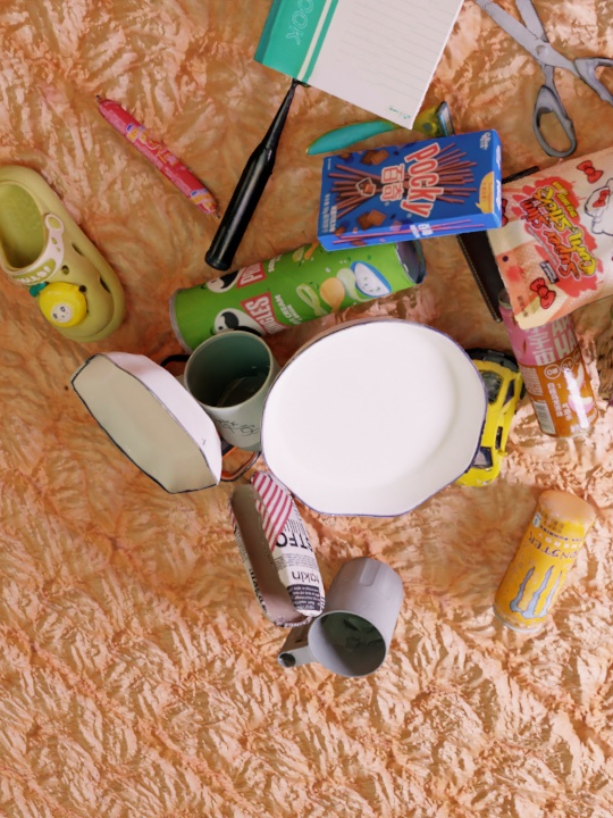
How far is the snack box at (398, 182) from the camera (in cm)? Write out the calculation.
Edge pixels: (318, 205), (501, 179)
True size: about 15.8 cm
Size in the image = sqrt((501 - 318)^2 + (205 - 179)^2) = 185 px
Focal length: about 1040 px
Distance = focal length * true size / size in the image = 1040 * 15.8 / 185 = 88.8 cm
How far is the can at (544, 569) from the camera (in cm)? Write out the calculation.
Edge pixels: (572, 494), (512, 629)
True size: about 14.8 cm
Size in the image = sqrt((572 - 512)^2 + (629 - 494)^2) = 148 px
Distance = focal length * true size / size in the image = 1040 * 14.8 / 148 = 104.0 cm
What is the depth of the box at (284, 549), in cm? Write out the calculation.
Edge pixels: (254, 472), (307, 622)
True size: about 16.3 cm
Size in the image = sqrt((307 - 254)^2 + (622 - 472)^2) = 159 px
Distance = focal length * true size / size in the image = 1040 * 16.3 / 159 = 106.6 cm
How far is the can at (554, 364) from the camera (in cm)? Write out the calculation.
Edge pixels: (504, 291), (553, 436)
True size: about 13.8 cm
Size in the image = sqrt((553 - 504)^2 + (436 - 291)^2) = 153 px
Distance = focal length * true size / size in the image = 1040 * 13.8 / 153 = 93.8 cm
